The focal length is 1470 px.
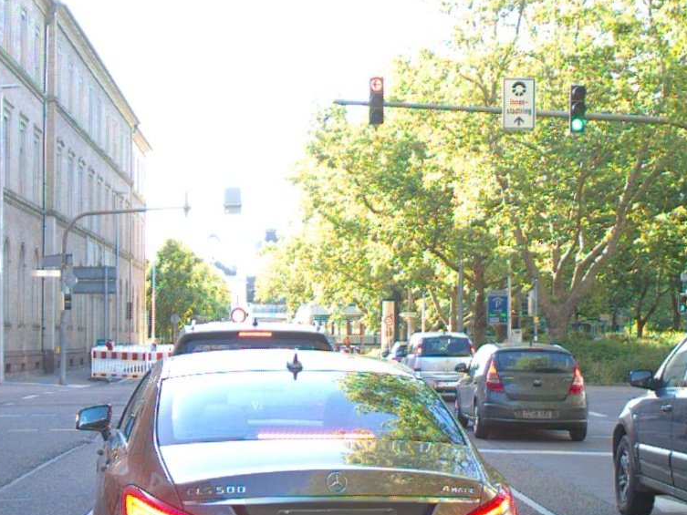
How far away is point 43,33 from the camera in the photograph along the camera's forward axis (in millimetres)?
55949

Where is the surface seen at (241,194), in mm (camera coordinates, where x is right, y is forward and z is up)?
(-3338, 48057, 1943)

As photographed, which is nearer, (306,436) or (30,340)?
(306,436)

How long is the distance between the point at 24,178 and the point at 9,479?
37700 mm

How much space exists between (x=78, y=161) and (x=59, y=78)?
215 inches

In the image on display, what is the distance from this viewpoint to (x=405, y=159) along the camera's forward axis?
218 feet

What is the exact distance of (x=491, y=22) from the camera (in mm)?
50099

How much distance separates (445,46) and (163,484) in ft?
143

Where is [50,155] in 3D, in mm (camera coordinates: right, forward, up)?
(-11240, 56578, 3747)

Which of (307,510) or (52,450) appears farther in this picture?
(52,450)

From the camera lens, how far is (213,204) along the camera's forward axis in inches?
1884

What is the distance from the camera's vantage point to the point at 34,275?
47616mm

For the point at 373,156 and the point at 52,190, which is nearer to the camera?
the point at 52,190

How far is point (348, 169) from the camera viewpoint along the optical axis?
2827 inches

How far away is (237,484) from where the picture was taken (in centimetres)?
562

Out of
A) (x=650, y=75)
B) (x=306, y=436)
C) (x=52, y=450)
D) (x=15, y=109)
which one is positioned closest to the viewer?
(x=306, y=436)

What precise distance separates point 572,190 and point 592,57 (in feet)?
30.7

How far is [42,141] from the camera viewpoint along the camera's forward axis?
5603 centimetres

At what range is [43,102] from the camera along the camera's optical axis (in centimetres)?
5578

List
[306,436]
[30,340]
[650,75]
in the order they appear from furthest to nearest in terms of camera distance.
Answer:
[30,340] → [650,75] → [306,436]

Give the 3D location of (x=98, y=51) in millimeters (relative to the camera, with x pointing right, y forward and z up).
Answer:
(-10910, 65615, 8721)

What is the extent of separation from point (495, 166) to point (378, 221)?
69.4 ft

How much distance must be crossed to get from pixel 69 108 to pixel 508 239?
2002 cm
